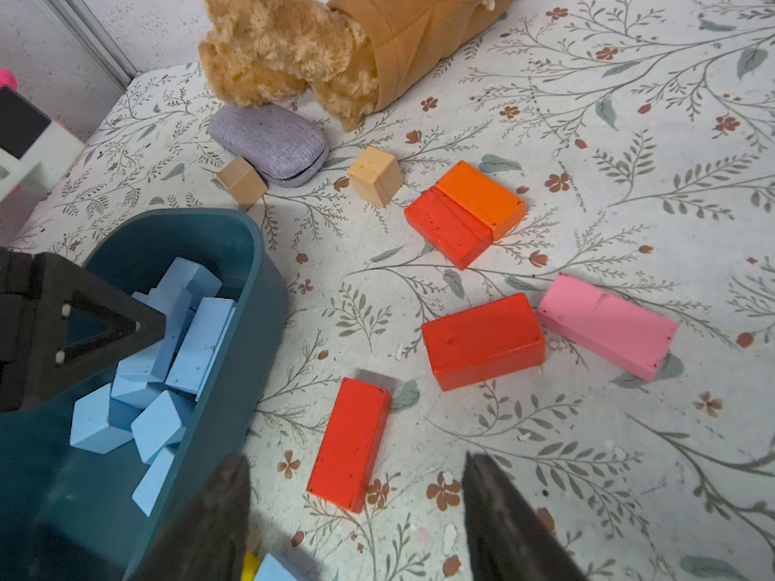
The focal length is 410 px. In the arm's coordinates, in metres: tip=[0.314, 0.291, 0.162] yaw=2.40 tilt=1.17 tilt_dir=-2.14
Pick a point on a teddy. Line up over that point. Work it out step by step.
Teddy: at (359, 46)
Going straight down, the gripper lands at: (468, 542)
Offset right in the picture: about -0.023 m
Offset up in the picture: about 0.299 m
Picture right, in the arm's axes = (cos(yaw), sin(yaw)) = (cos(2.40), sin(2.40)) = (-0.737, 0.675)
Picture up, in the arm's axes = (-sin(yaw), cos(yaw)) = (-0.675, -0.737)
Move = offset right * picture right + offset up * picture up = -0.023 * (-0.737, 0.675) + 0.299 * (-0.675, -0.737) = (-0.185, -0.236) m
Target = tip + move = (0.314, 0.291) + (-0.185, -0.236) = (0.129, 0.055) m
Length of the move = sqrt((-0.185)^2 + (-0.236)^2) = 0.300 m
Lined up before moving (within 0.02 m)? 0.300 >= 0.02, so no
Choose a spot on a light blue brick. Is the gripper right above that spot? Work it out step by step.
Light blue brick: at (101, 417)
Going straight down, the gripper lands at: (468, 542)
Offset right in the picture: about -0.225 m
Offset up in the picture: about 0.066 m
Picture right, in the arm's axes = (cos(yaw), sin(yaw)) = (cos(2.40), sin(2.40)) = (-0.737, 0.675)
Picture up, in the arm's axes = (-sin(yaw), cos(yaw)) = (-0.675, -0.737)
Move = offset right * picture right + offset up * picture up = -0.225 * (-0.737, 0.675) + 0.066 * (-0.675, -0.737) = (0.121, -0.201) m
Target = tip + move = (0.314, 0.291) + (0.121, -0.201) = (0.435, 0.090) m
Length of the move = sqrt(0.121^2 + (-0.201)^2) = 0.235 m
Lined up (within 0.02 m)? 0.235 >= 0.02, so no
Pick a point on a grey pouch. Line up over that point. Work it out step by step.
Grey pouch: at (265, 134)
Going straight down, the gripper lands at: (468, 542)
Offset right in the picture: about -0.128 m
Offset up in the picture: about 0.286 m
Picture right, in the arm's axes = (cos(yaw), sin(yaw)) = (cos(2.40), sin(2.40)) = (-0.737, 0.675)
Picture up, in the arm's axes = (-sin(yaw), cos(yaw)) = (-0.675, -0.737)
Move = offset right * picture right + offset up * picture up = -0.128 * (-0.737, 0.675) + 0.286 * (-0.675, -0.737) = (-0.099, -0.297) m
Target = tip + move = (0.314, 0.291) + (-0.099, -0.297) = (0.215, -0.006) m
Length of the move = sqrt((-0.099)^2 + (-0.297)^2) = 0.313 m
Lined up before moving (within 0.02 m)? 0.313 >= 0.02, so no
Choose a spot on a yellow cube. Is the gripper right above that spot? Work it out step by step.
Yellow cube: at (375, 174)
Going straight down, the gripper lands at: (468, 542)
Offset right in the picture: about -0.029 m
Offset up in the picture: about 0.216 m
Picture right, in the arm's axes = (cos(yaw), sin(yaw)) = (cos(2.40), sin(2.40)) = (-0.737, 0.675)
Picture up, in the arm's axes = (-sin(yaw), cos(yaw)) = (-0.675, -0.737)
Move = offset right * picture right + offset up * picture up = -0.029 * (-0.737, 0.675) + 0.216 * (-0.675, -0.737) = (-0.124, -0.179) m
Target = tip + move = (0.314, 0.291) + (-0.124, -0.179) = (0.190, 0.112) m
Length of the move = sqrt((-0.124)^2 + (-0.179)^2) = 0.218 m
Lined up (within 0.02 m)? 0.218 >= 0.02, so no
